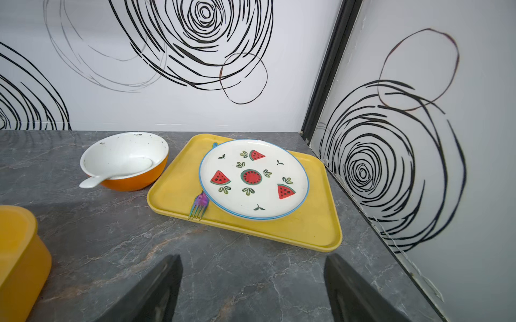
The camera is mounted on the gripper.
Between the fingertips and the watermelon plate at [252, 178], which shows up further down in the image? the fingertips
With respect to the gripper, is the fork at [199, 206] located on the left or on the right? left
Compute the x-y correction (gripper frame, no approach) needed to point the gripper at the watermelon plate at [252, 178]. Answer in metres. 0.002 left, then 0.095 down
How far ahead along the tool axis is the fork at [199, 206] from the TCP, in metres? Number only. 0.164
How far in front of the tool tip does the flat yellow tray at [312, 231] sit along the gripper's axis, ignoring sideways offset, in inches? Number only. 5.7
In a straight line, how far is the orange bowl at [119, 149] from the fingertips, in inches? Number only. 12.9
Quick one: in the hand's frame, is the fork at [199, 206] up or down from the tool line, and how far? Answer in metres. 0.102 down
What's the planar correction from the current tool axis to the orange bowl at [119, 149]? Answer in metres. 0.235 left, then 0.036 down
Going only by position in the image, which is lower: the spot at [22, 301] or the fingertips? the spot at [22, 301]
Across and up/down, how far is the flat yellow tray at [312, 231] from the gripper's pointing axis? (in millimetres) 92 right, then 132 down
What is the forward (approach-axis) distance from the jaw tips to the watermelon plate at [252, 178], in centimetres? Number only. 23.2
